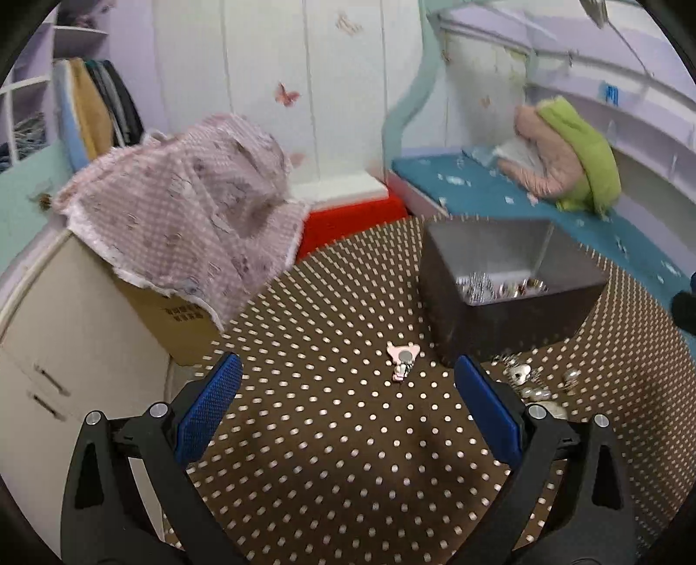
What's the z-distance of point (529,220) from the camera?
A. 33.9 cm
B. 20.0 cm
B.

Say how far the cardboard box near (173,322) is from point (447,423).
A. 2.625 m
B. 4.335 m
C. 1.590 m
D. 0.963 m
D.

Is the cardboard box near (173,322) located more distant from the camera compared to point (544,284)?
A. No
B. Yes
B.

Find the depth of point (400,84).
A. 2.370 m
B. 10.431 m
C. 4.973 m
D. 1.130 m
D.

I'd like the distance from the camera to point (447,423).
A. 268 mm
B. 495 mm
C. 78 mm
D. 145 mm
D.

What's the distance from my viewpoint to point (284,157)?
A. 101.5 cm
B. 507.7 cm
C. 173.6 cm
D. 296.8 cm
A.

